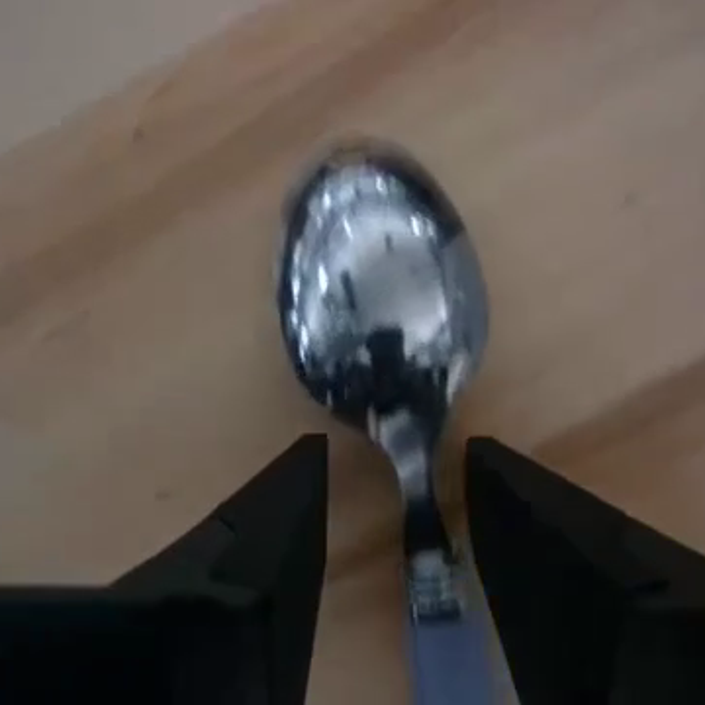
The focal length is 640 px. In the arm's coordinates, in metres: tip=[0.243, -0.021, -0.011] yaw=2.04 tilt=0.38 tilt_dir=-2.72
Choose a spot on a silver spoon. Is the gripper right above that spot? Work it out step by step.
Silver spoon: at (378, 277)
Where the gripper would land: (405, 469)
Error right in the image: about -0.006 m
Error up in the image: about 0.031 m
Image right, in the arm's axes = (cos(yaw), sin(yaw)) = (cos(2.04), sin(2.04)) = (-0.452, 0.892)
Image up, in the arm's axes = (-sin(yaw), cos(yaw)) = (-0.892, -0.452)
Move = error right * image right + error up * image up = -0.006 * (-0.452, 0.892) + 0.031 * (-0.892, -0.452) = (-0.025, -0.019) m
Goal = tip + move = (0.243, -0.021) + (-0.025, -0.019) = (0.218, -0.040) m
Distance to move = sqrt((-0.025)^2 + (-0.019)^2) = 0.031 m
Lined up (within 0.02 m)? 0.031 >= 0.02, so no
